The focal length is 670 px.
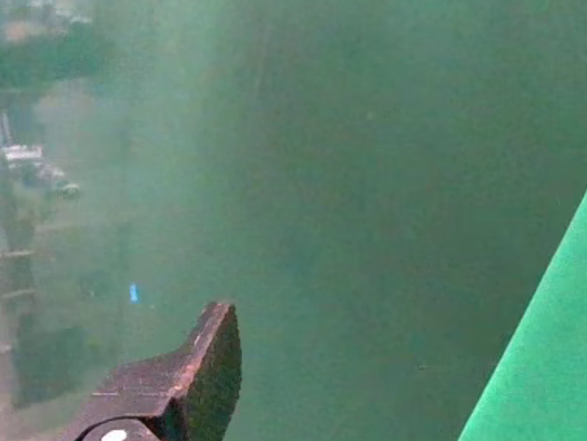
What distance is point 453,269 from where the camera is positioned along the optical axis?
0.436 m

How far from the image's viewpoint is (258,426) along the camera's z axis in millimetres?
715

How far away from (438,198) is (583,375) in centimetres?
14.9

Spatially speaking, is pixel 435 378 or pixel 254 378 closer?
pixel 435 378

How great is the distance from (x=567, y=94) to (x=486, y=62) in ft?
0.197

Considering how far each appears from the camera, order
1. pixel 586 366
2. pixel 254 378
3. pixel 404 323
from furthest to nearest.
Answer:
1. pixel 254 378
2. pixel 404 323
3. pixel 586 366

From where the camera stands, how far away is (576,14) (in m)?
0.334

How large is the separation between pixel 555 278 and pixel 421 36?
0.582ft

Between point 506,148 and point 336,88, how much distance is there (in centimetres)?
16.7

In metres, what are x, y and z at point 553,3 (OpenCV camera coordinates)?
(0.137, -0.114, 0.345)

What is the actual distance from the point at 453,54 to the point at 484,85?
31 millimetres

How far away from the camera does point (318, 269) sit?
0.571 meters

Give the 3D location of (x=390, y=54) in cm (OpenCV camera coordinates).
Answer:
(6.7, -11.1, 45.7)

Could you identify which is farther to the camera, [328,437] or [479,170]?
[328,437]

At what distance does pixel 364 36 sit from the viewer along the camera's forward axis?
1.566ft

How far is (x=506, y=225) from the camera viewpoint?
393mm

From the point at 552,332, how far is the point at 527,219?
0.068m

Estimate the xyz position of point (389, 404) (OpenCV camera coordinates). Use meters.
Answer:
(0.076, 0.146, 0.517)

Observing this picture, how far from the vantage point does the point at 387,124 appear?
0.470 meters

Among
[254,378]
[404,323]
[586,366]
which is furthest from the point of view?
[254,378]

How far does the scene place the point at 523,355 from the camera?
15.18 inches

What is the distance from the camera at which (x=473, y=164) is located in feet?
1.335
